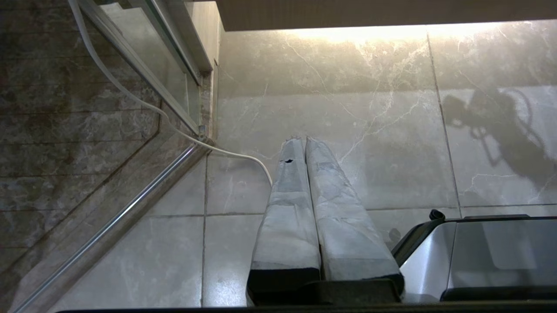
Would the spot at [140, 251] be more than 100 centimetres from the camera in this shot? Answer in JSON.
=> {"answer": false}
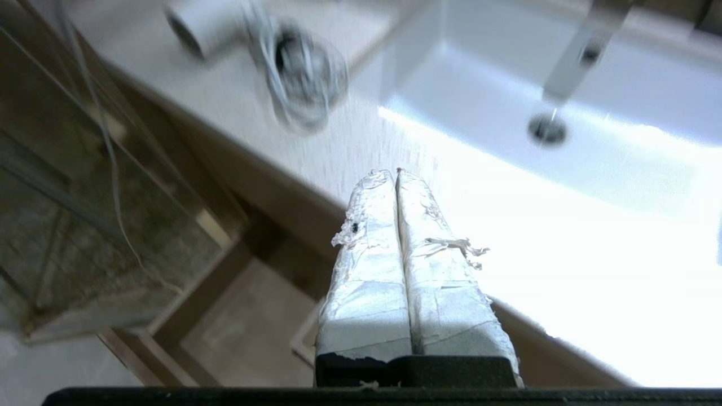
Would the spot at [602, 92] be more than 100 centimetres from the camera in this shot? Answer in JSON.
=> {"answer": false}
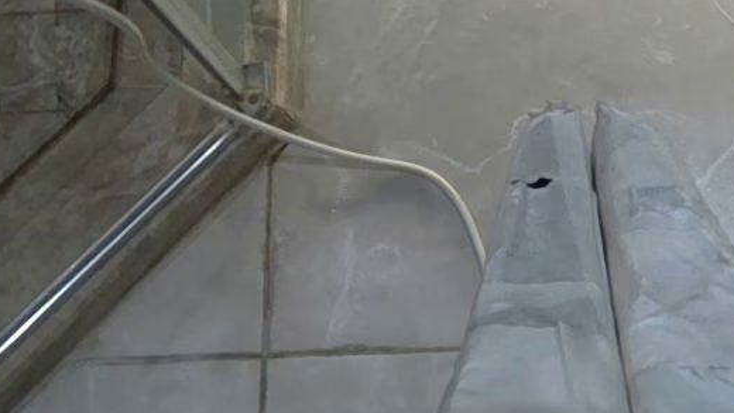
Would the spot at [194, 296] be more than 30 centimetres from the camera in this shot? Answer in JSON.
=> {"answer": true}
